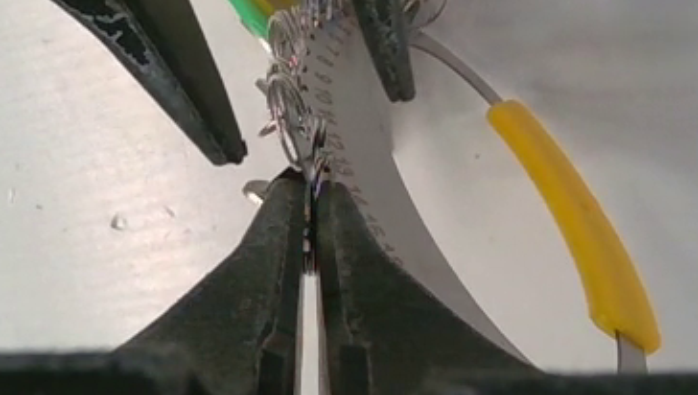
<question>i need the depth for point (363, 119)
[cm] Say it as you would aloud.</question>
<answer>eighteen centimetres</answer>
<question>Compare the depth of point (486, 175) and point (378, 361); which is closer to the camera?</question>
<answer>point (378, 361)</answer>
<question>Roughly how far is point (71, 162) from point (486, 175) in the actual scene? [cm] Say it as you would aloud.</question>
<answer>thirteen centimetres</answer>
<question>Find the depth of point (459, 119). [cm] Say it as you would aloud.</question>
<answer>twenty-five centimetres</answer>
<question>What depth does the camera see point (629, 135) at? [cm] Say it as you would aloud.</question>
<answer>twenty-four centimetres</answer>
